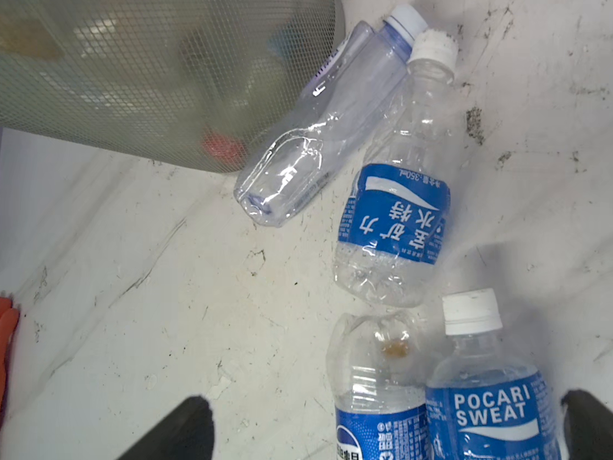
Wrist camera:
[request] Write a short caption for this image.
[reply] Empty plastic bottles scattered next to a mesh bin.
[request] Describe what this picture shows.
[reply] Four clear plastic bottles lie on a pale marbled surface beside a grey mesh bin, with dark gripper tips visible at the bottom edge.
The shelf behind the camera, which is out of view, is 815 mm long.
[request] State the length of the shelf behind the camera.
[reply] The shelf is 815 mm long.
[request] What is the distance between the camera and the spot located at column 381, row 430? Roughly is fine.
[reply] approximately 202 mm
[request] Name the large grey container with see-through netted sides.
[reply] A mesh bin
